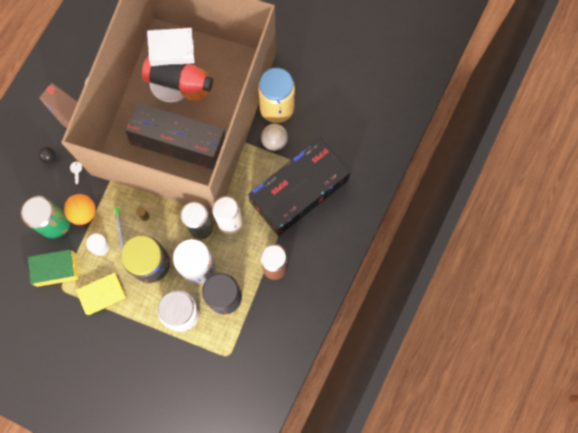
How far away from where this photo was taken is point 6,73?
8.608 ft

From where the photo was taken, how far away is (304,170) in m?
1.546

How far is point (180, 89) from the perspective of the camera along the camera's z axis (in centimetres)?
153.1

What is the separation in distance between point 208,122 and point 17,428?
1.332 metres

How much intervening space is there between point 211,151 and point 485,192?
1.298m

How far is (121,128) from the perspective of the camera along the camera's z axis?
5.372 ft

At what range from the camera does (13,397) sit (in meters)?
1.511

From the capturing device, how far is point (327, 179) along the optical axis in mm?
1541

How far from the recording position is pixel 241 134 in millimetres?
1556

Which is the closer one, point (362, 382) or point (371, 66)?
point (362, 382)

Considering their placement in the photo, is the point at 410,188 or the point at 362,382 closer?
the point at 362,382

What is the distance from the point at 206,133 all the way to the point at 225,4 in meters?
0.269

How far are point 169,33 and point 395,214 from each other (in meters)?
1.235

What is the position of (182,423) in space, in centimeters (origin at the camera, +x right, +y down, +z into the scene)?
(-21.8, 42.5, 150.1)

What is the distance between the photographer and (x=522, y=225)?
2.509 m

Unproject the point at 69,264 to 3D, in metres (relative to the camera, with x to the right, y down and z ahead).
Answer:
(-0.458, 0.101, 1.531)

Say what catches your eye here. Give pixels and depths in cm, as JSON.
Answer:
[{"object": "cylinder", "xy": [97, 244], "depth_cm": 154.1}, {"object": "sponge", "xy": [101, 293], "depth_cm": 153.4}]

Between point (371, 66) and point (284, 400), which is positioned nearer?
point (284, 400)
